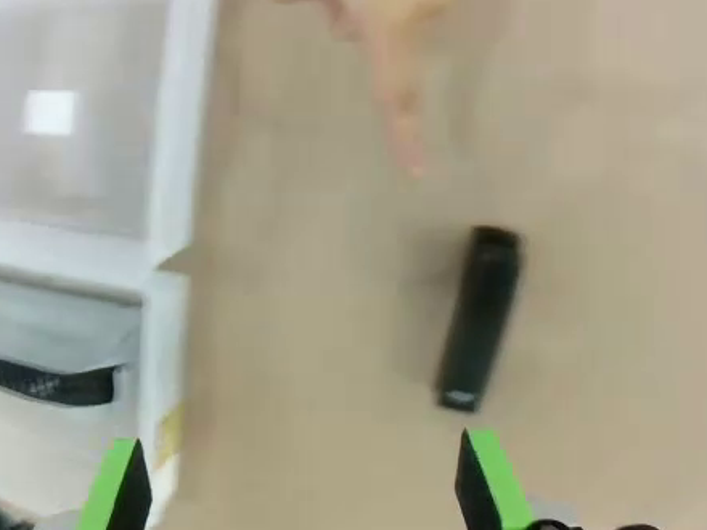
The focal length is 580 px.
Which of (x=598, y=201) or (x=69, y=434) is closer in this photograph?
(x=598, y=201)

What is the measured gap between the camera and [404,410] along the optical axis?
41.4 centimetres

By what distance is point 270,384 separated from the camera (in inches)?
16.85

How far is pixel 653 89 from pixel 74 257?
1.360 ft

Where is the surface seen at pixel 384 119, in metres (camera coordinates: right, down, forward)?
(0.022, -0.097, 0.380)

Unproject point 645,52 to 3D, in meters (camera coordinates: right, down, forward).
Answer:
(0.198, -0.142, 0.341)

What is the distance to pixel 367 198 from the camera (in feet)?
1.29

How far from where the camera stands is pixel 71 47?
0.40 metres

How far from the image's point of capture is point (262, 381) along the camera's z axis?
0.43 m

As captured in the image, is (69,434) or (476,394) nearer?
(476,394)

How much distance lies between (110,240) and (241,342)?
0.13 m

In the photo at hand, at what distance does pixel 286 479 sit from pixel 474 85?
12.83 inches

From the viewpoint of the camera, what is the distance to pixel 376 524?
1.427 ft

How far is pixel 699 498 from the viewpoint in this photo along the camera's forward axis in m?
0.39

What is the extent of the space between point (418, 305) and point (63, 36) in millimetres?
347

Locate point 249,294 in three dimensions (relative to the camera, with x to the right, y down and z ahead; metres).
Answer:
(-0.075, 0.021, 0.418)

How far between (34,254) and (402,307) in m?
0.27

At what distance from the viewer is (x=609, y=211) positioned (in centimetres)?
36.5

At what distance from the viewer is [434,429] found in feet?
1.36

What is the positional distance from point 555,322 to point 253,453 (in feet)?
0.82
